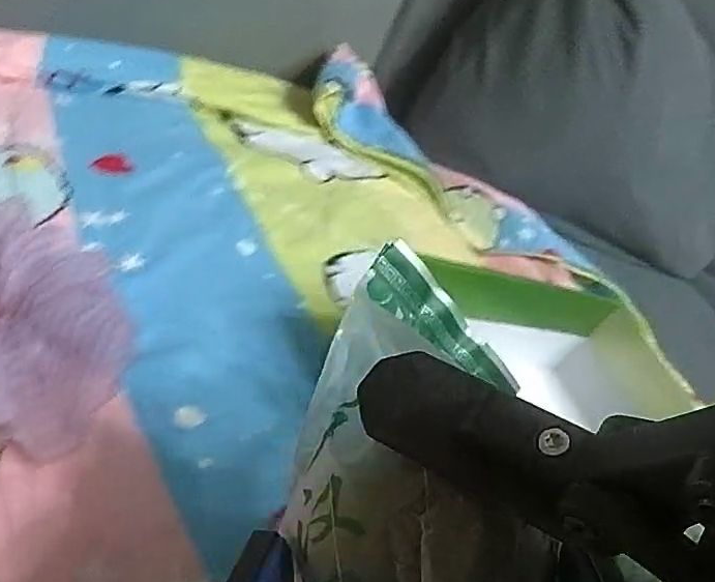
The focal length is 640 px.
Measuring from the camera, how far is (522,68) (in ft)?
1.92

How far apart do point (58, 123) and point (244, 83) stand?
20.2 cm

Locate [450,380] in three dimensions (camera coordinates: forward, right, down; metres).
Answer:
(0.108, 0.016, 0.015)

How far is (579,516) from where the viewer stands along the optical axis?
8.4 centimetres

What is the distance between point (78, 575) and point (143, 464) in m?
0.05

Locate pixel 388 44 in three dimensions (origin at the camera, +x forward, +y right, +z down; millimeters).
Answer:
(665, 29, -272)

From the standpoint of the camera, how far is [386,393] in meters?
0.11

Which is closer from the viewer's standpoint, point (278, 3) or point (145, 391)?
point (145, 391)

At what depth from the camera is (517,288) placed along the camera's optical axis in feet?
1.11

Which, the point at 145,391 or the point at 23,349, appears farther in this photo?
the point at 145,391

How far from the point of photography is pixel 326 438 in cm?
12.5

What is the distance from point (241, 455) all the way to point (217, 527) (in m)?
0.04

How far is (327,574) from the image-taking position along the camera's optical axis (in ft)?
0.38

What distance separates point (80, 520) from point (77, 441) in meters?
0.03

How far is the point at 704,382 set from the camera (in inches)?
25.31

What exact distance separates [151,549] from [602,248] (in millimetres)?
690

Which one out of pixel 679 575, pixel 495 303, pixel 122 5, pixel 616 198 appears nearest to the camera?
pixel 679 575

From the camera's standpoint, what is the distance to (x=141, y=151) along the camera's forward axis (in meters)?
0.40

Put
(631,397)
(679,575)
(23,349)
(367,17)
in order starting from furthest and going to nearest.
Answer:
1. (367,17)
2. (631,397)
3. (23,349)
4. (679,575)

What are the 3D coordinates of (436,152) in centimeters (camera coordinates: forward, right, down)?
(64.0, 7.8, -14.2)

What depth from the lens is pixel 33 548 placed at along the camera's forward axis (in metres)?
0.18

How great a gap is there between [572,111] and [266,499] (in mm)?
503

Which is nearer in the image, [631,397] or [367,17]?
[631,397]
